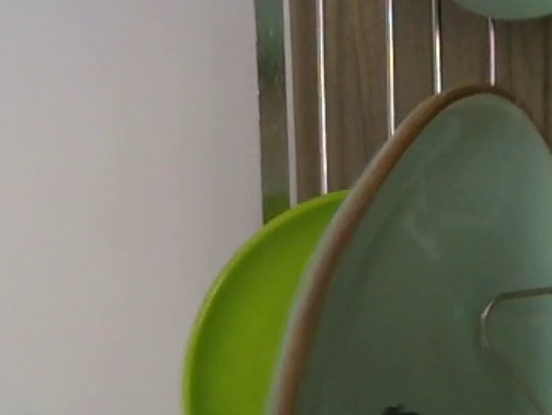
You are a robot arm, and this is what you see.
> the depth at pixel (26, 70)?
33.0 cm
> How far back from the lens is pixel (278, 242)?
22.8 cm
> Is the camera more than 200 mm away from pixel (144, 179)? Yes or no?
yes
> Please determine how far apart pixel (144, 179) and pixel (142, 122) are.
3.5 cm
